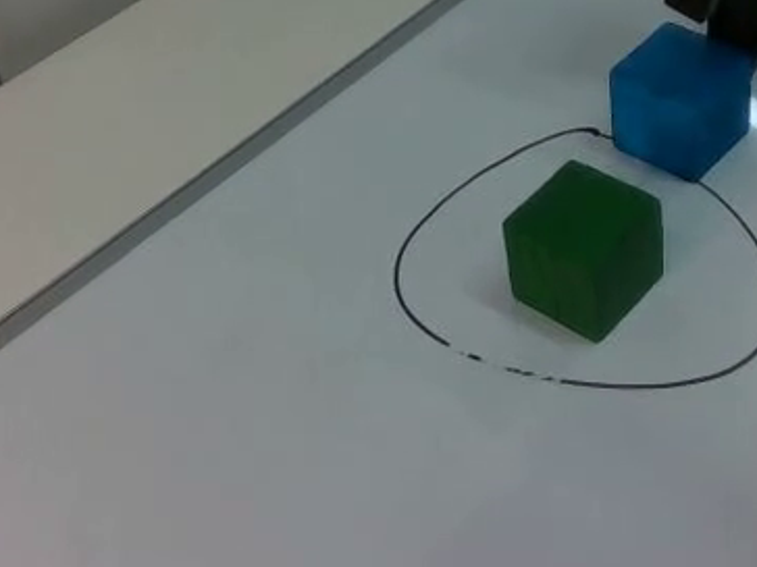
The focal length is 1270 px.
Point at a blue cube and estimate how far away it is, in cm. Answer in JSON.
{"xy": [683, 88], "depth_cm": 59.7}
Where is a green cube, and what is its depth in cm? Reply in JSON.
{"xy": [585, 250], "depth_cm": 51.7}
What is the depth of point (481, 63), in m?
0.712
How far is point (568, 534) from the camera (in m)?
0.480
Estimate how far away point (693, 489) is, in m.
0.488
